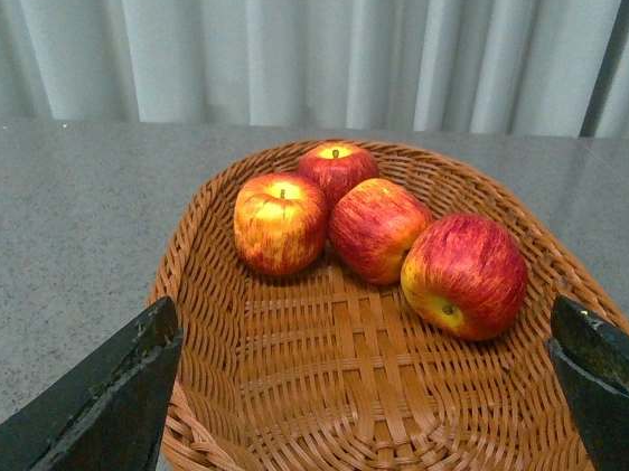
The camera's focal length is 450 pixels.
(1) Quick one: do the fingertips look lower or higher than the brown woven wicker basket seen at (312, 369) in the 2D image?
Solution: higher
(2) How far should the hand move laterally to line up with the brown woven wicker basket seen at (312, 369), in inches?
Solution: left 0.4 in
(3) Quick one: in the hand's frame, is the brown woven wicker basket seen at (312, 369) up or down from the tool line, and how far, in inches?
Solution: down 5.4 in
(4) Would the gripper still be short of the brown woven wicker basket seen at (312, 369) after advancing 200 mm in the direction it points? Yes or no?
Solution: no
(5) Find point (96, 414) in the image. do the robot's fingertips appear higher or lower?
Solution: higher
